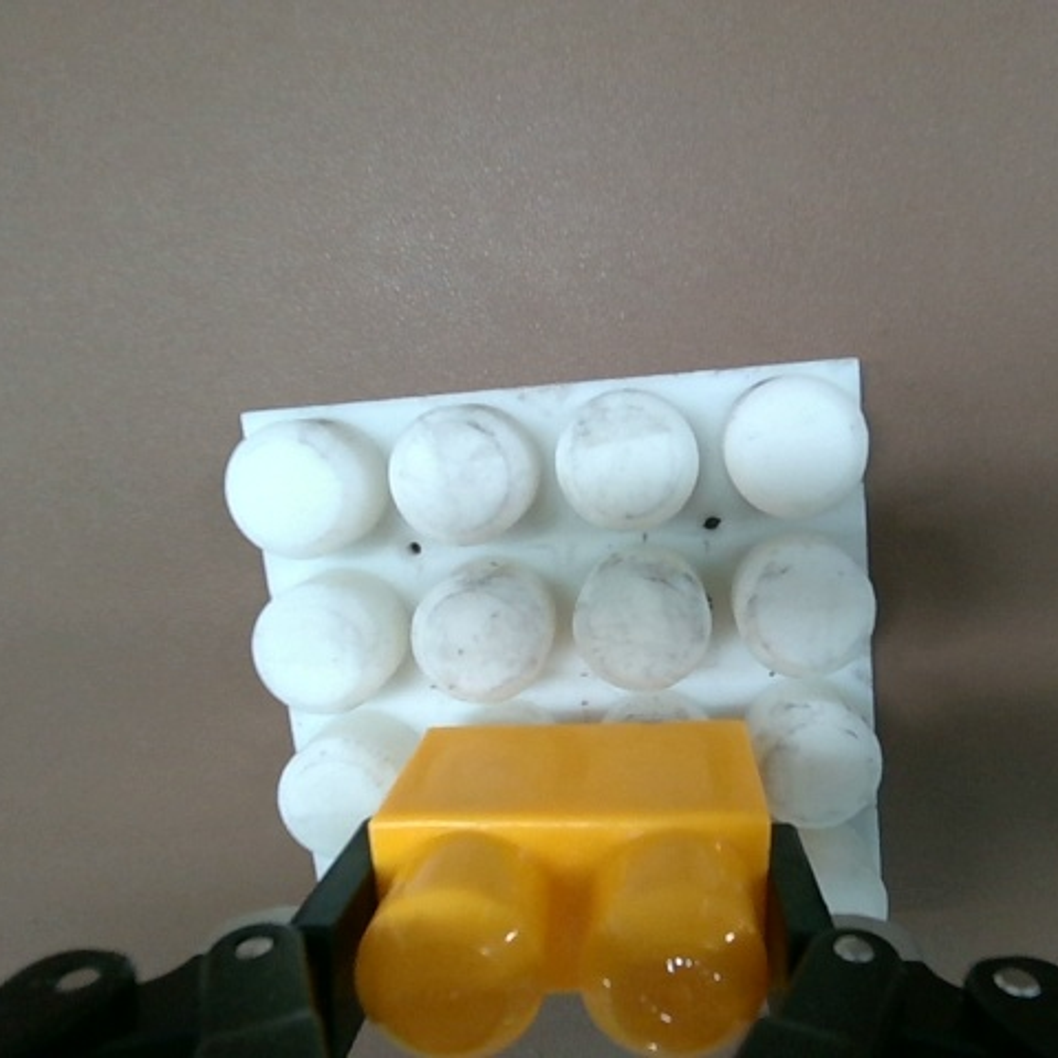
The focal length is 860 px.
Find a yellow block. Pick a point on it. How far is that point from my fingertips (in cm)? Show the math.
Where the fingertips would meet: pixel (579, 861), depth: about 16.4 cm
Yellow block: pixel (569, 858), depth: about 13.1 cm
Forward = object depth - fingertip depth = 13.1 - 16.4 = -3.3 cm
Right of the fingertips: about 0.1 cm
Down from the fingertips: about -1.3 cm
Total distance = sqrt(forward^2 + right^2 + down^2) = sqrt((-3.3)^2 + 0.1^2 + (-1.3)^2) = 3.5 cm
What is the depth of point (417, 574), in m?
0.183
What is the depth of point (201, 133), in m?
0.173
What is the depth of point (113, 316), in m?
0.180
